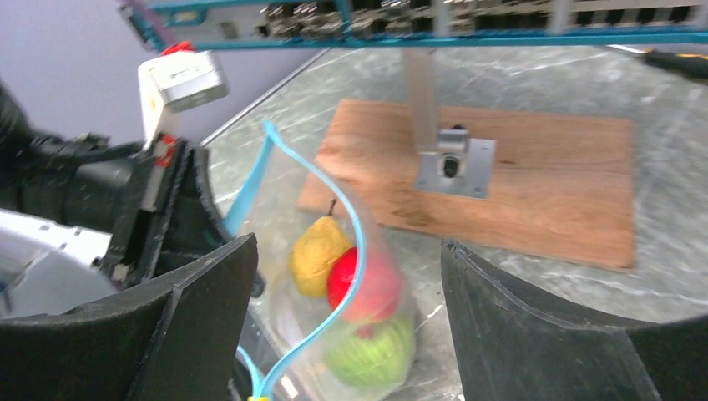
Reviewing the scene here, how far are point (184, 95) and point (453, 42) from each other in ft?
0.58

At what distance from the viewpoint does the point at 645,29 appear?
193mm

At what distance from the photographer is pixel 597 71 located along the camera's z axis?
0.56 m

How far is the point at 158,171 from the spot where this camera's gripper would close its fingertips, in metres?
0.15

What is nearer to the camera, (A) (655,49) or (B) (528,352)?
(B) (528,352)

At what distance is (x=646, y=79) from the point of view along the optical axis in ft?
1.74

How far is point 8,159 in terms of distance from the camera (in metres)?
0.20

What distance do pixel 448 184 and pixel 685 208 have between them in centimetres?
28.0

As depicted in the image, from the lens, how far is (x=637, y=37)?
0.20 metres

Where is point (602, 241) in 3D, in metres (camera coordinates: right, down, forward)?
(0.286, 0.051, 0.425)

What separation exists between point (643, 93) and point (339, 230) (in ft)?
1.61

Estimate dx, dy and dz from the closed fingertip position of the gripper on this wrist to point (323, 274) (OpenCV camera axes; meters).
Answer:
(-0.032, 0.058, 0.217)

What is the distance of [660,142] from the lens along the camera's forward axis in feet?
1.57

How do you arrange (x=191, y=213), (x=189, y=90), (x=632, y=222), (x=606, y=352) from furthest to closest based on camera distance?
1. (x=632, y=222)
2. (x=191, y=213)
3. (x=189, y=90)
4. (x=606, y=352)

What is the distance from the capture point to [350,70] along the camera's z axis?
0.69 meters

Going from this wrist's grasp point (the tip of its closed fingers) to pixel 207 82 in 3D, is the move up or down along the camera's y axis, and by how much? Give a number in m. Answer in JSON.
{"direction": "up", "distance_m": 0.094}

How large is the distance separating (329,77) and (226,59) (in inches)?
7.61

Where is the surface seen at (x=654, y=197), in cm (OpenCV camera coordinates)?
(36.5, -0.2, 44.5)

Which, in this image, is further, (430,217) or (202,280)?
(430,217)

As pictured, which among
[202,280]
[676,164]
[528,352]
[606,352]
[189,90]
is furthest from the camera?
[676,164]

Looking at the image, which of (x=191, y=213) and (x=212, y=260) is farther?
(x=191, y=213)

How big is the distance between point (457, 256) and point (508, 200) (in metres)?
0.39

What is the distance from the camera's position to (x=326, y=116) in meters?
0.65

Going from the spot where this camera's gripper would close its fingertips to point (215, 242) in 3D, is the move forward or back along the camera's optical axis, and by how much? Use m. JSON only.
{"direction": "forward", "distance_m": 0.116}

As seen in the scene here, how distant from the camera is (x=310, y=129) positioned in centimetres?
64.3

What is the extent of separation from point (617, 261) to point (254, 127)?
59.9 centimetres

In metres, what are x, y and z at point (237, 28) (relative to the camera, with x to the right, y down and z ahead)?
(-0.101, -0.140, 0.296)
